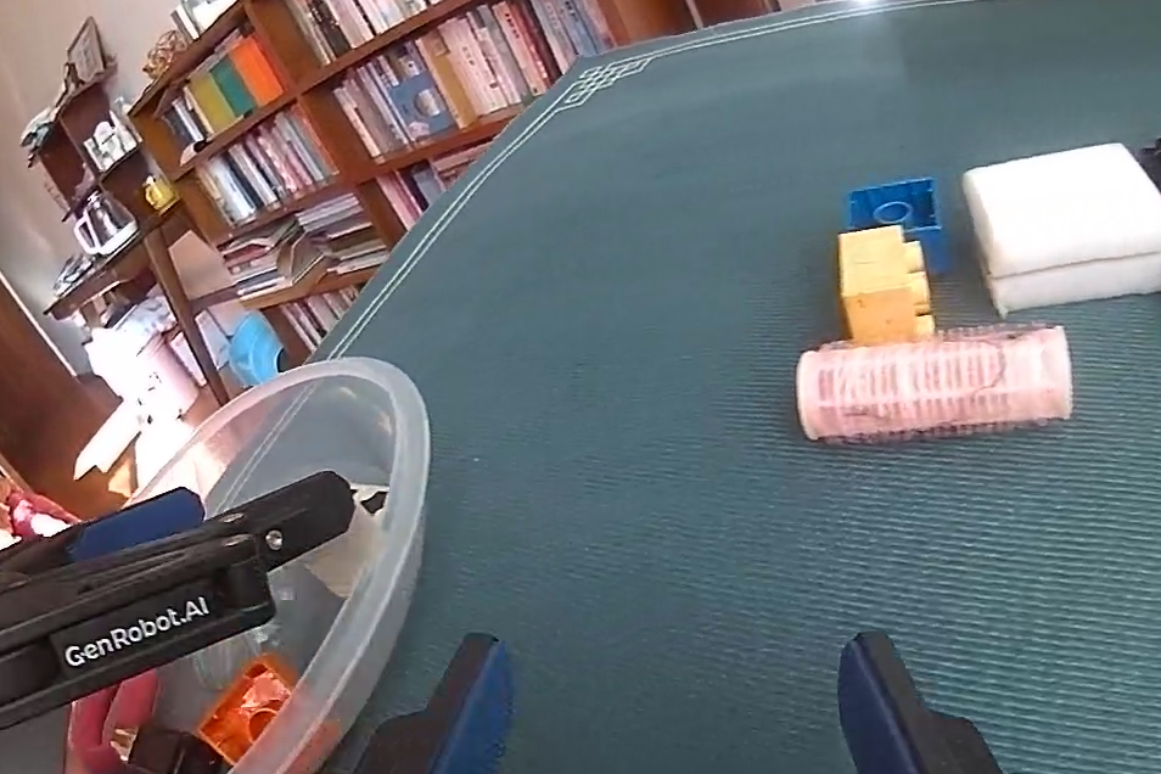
Based on the image, is the pink hair roller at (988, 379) less than 50 mm across?
1. Yes
2. No
=> 1
which way should the pink hair roller move sideways to be horizontally centered in the image? select one please.
1. left
2. right
=> 1
